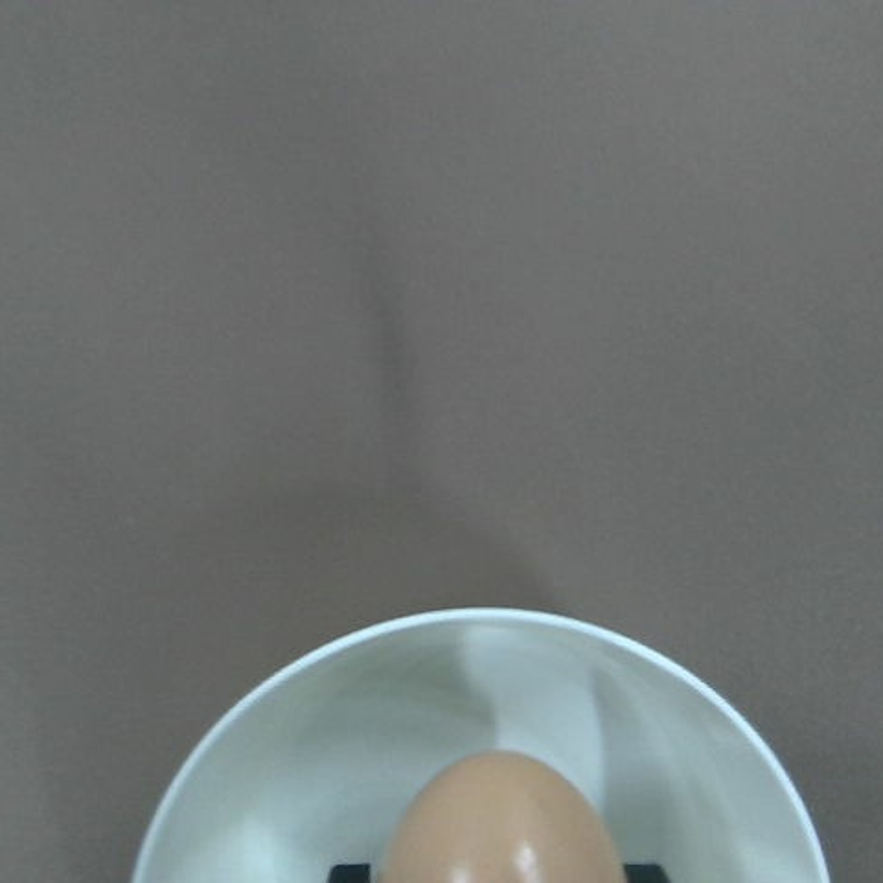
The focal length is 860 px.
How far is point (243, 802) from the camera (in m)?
0.17
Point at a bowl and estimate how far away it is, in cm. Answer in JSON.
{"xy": [308, 734], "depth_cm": 18.1}
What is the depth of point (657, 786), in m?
0.17
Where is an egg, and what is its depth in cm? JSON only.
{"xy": [501, 825], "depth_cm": 14.0}
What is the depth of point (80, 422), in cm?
18.7
